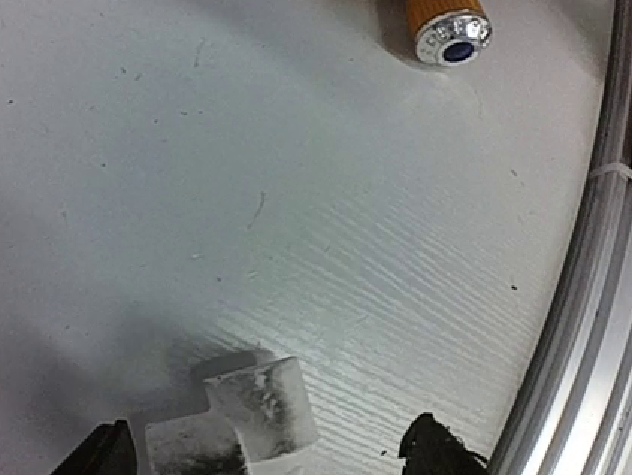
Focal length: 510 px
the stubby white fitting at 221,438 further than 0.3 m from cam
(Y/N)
N.

